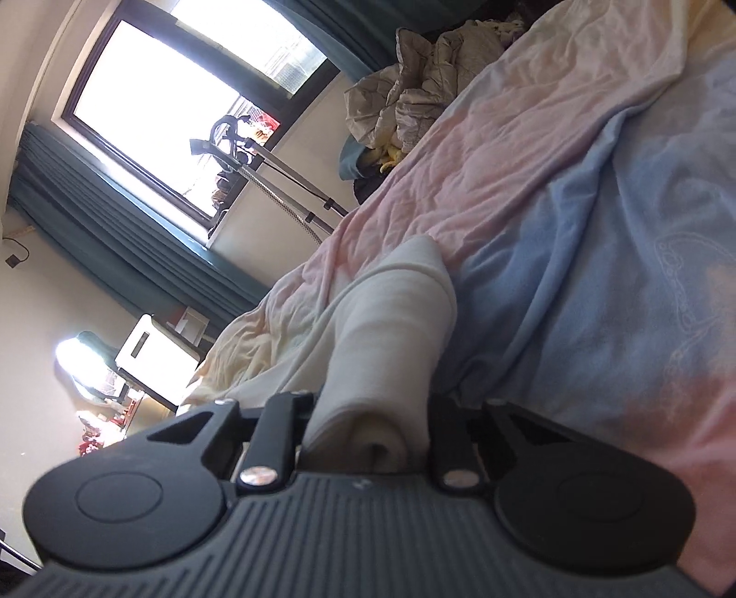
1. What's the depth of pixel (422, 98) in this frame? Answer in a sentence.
Its depth is about 37.5 inches.
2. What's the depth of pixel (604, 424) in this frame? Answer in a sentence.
Its depth is about 4.3 inches.
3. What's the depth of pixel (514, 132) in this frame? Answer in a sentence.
Its depth is about 12.2 inches.
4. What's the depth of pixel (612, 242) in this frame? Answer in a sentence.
Its depth is about 6.0 inches.
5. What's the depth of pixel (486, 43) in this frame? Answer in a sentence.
Its depth is about 32.9 inches.
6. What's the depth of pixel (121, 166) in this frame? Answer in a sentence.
Its depth is about 62.1 inches.
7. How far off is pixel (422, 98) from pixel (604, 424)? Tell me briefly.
Approximately 42.9 inches.
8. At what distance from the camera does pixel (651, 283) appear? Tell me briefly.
Estimated at 4.8 inches.
